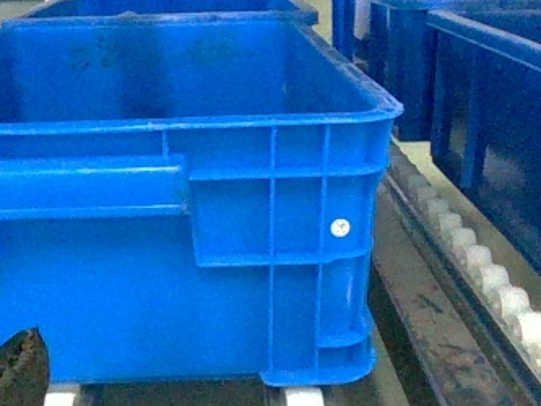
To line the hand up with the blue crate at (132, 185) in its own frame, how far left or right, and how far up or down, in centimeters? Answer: left 5.9 centimeters and down 6.1 centimeters
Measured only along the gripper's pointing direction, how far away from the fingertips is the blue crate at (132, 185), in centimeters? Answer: about 20.2 centimeters
